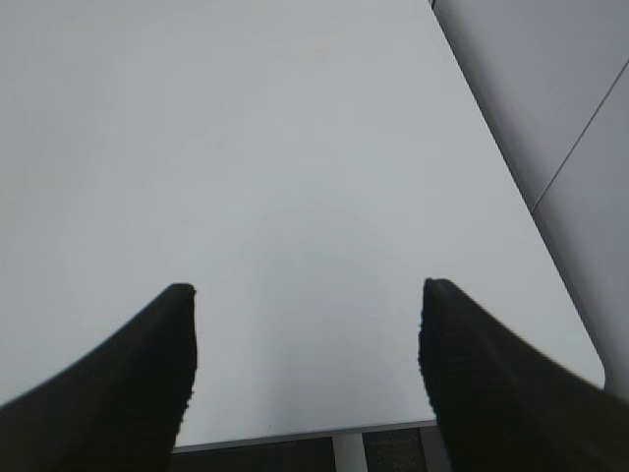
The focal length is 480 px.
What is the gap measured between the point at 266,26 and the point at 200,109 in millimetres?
180

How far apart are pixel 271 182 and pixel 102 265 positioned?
165mm

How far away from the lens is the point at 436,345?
0.355 feet

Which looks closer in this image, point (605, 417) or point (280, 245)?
point (605, 417)

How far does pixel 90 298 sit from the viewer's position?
15.07 inches

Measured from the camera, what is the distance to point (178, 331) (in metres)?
0.101

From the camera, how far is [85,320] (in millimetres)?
372

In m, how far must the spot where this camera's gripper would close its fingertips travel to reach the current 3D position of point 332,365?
0.253

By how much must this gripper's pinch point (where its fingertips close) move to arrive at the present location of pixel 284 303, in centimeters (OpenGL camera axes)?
(-2.5, -4.3, -26.7)

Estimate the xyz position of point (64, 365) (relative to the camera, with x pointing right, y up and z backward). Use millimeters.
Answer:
(-182, -106, -350)

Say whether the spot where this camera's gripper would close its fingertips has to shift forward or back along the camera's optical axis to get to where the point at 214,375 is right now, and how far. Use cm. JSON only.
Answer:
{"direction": "forward", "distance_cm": 23.0}

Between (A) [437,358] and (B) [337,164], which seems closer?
(A) [437,358]

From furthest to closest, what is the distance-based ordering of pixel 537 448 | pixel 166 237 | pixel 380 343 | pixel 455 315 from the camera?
1. pixel 166 237
2. pixel 380 343
3. pixel 455 315
4. pixel 537 448

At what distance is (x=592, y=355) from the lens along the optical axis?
375mm

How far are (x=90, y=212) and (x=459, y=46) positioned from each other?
49.3cm

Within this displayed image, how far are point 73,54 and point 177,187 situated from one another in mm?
253

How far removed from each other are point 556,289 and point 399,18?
16.74 inches

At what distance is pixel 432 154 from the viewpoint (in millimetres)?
501

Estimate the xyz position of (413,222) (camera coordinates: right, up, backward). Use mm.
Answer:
(89, -4, -445)

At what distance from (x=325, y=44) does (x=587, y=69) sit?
31.8 centimetres

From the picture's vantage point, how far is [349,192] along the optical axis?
1.523 feet

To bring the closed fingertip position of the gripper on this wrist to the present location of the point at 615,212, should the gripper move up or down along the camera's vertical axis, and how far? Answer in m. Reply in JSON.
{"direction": "up", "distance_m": 0.029}

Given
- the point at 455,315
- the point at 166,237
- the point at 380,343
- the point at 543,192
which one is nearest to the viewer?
the point at 455,315

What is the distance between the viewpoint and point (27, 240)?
16.25 inches

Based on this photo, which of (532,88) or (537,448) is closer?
(537,448)

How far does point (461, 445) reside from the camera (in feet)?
0.317

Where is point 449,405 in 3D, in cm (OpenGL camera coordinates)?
(2.8, -3.9, -10.2)
